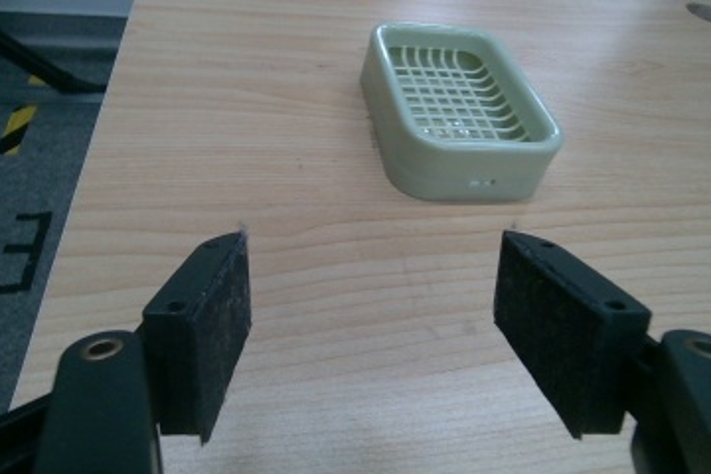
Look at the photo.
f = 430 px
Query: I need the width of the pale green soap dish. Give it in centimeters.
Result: 9.6
